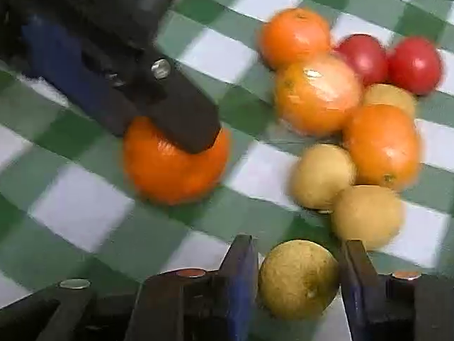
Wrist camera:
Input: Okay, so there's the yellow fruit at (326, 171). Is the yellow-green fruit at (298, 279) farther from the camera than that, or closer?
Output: Closer.
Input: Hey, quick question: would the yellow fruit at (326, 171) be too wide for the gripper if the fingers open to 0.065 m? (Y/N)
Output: N.
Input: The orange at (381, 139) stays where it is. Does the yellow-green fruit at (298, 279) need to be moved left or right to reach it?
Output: Right.
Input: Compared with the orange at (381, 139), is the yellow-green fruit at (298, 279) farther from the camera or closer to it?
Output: Closer.
